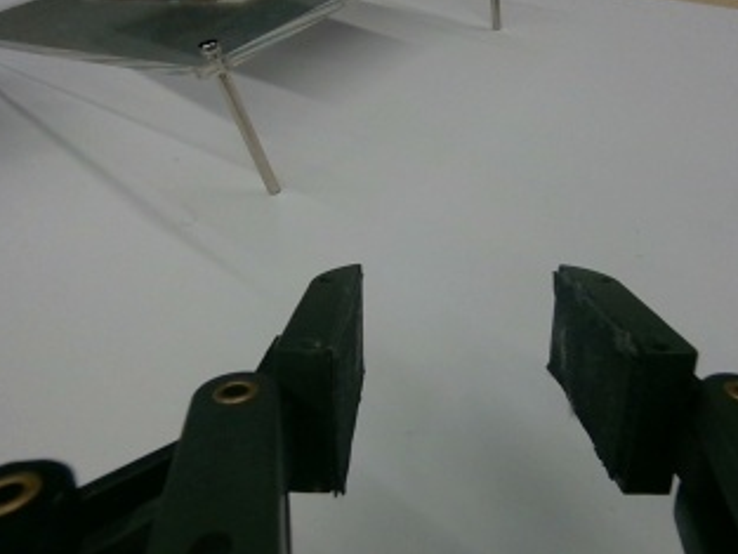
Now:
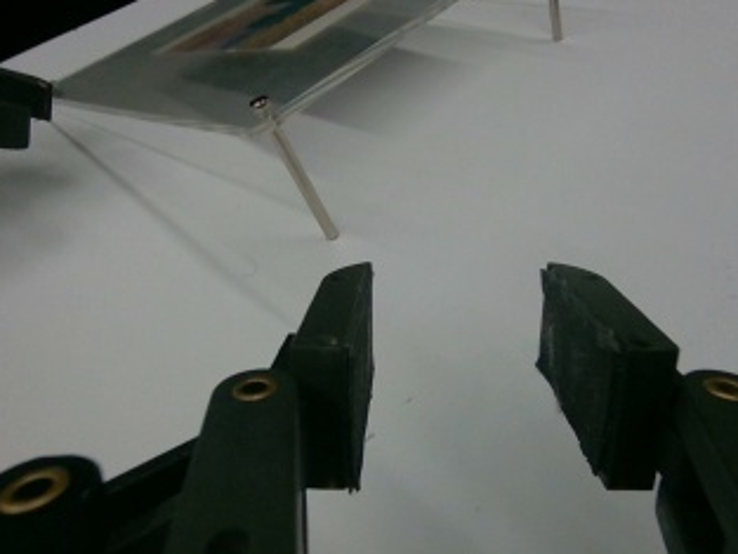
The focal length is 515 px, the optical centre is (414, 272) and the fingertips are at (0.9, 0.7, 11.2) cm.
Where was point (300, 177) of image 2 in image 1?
[246, 128]
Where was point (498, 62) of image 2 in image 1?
[439, 43]
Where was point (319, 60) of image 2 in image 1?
[270, 13]
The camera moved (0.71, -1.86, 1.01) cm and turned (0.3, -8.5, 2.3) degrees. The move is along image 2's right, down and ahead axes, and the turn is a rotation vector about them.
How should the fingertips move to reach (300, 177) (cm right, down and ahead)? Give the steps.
Same point in image 1: (246, 128)
Lens distortion: small
Without the rotation = (246, 128) rotated by (-0.3, 8.5, -2.3) degrees = (322, 141)
Shift in y = 141 − 177 = -36 px
Pixels from centre = 141 − 272 = -131 px
Depth = (focal length × move down − pixels from centre × move ahead) ÷ shift = (515 × (-1.86) − (-131) × 1.01) ÷ (-36) = (-957.9 − (-132.31)) ÷ (-36) = -825.59 ÷ (-36) = 22.9 cm
Right of the camera = (x − centre x) × depth ÷ focal length = (300 − 414) × 22.9 ÷ 515 = -5.1 cm
Down from the camera = (y − centre y) × depth ÷ focal length = (177 − 272) × 22.9 ÷ 515 = -4.2 cm
Offset = (right, down, depth) − fingertips = (-5.1, -4.2, 22.9) − (0.9, 0.7, 11.2) = (-6.0, -4.9, 11.7) cm
Between the fingers? no
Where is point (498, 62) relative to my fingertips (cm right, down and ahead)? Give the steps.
Same point in image 1: (439, 43)
Lens distortion: small
Without the rotation = (439, 43) rotated by (-0.3, 8.5, -2.3) degrees = (507, 40)
Shift in y = 40 − 62 = -22 px
Pixels from centre = 40 − 272 = -232 px
Depth = (focal length × move down − pixels from centre × move ahead) ÷ shift = (515 × (-1.86) − (-232) × 1.01) ÷ (-22) = (-957.9 − (-234.32)) ÷ (-22) = -723.58 ÷ (-22) = 32.9 cm
Right of the camera = (x − centre x) × depth ÷ focal length = (498 − 414) × 32.9 ÷ 515 = 5.4 cm
Down from the camera = (y − centre y) × depth ÷ focal length = (62 − 272) × 32.9 ÷ 515 = -13.4 cm
Offset = (right, down, depth) − fingertips = (5.4, -13.4, 32.9) − (0.9, 0.7, 11.2) = (4.5, -14.1, 21.7) cm
Between the fingers? no
